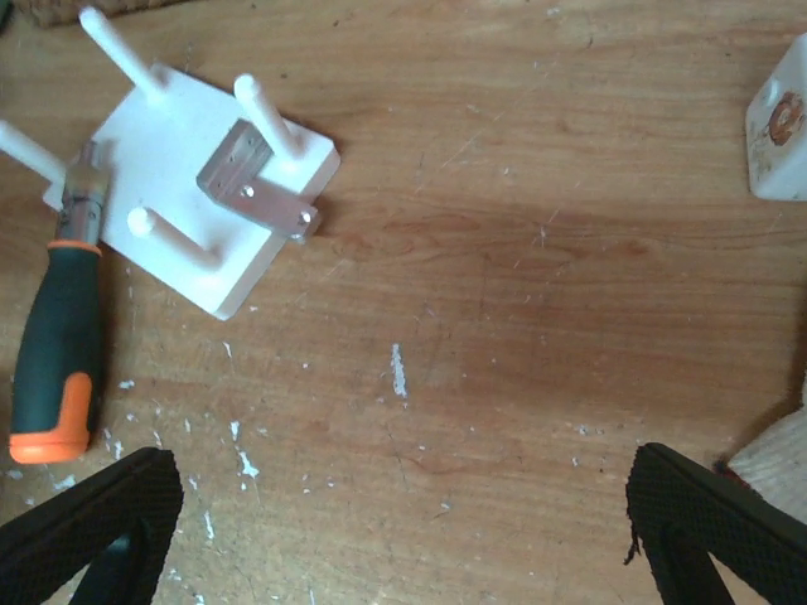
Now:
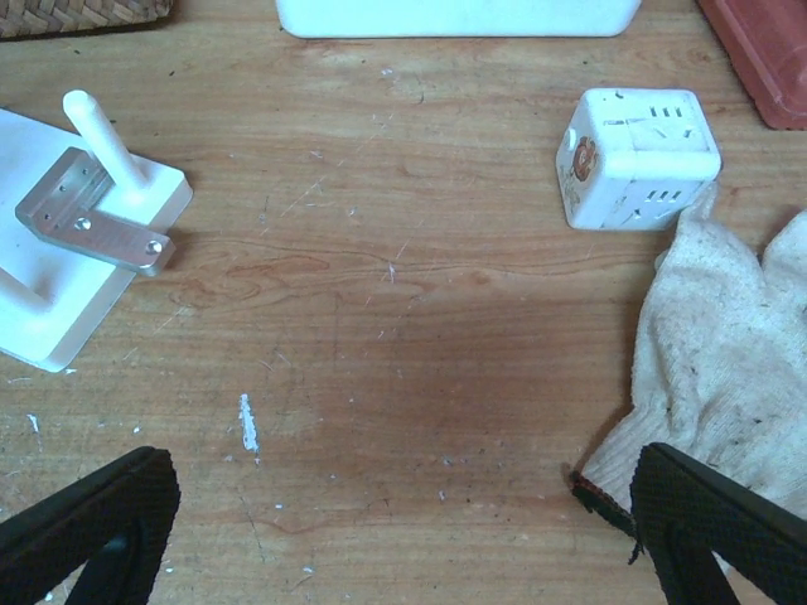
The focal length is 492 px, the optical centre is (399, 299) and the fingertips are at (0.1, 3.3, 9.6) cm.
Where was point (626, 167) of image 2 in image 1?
out of view
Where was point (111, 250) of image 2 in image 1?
[269, 218]
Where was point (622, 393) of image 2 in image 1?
[789, 388]
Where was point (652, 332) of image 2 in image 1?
out of view
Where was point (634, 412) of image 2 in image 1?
[802, 411]
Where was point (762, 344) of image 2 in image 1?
out of view
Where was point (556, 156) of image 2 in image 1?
[747, 110]
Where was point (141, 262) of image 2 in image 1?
[293, 231]
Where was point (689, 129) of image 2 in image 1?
out of view
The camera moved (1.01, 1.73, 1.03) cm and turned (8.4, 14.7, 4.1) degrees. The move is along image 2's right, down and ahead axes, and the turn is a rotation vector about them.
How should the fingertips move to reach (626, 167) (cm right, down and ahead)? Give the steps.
Match in image 1: out of view, so can't triangulate
Depth ≈ 22.9 cm
Right of the camera ≈ 10.7 cm
Down from the camera ≈ -6.3 cm
From the fingertips = (right, down, depth) - fingertips = (10.7, -6.3, 22.9) - (0.1, 3.3, 9.6) = (10.6, -9.6, 13.3) cm
Between the fingers? no
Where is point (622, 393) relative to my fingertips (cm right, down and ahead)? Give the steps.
Match in image 1: (789, 388)
Lens distortion: small
With the camera's turn undone = (789, 388) rotated by (-8.4, -14.7, -4.1) degrees = (630, 425)
Shift in y = 425 - 393 = 32 px
Pixels from centre = 425 - 299 = 126 px
Depth = (focal length · move down - pixels from centre · move ahead) / shift = (492 · 1.73 - 126 · 1.03) / 32 = (851.16 - 129.78) / 32 = 721.38 / 32 = 22.5 cm
Right of the camera = (x - centre x) · depth / focal length = (622 - 399) · 22.5 / 492 = 10.2 cm
Down from the camera = (y - centre y) · depth / focal length = (393 - 299) · 22.5 / 492 = 4.3 cm
From the fingertips = (right, down, depth) - fingertips = (10.2, 4.3, 22.5) - (0.1, 3.3, 9.6) = (10.1, 1.0, 12.9) cm
Between the fingers? no
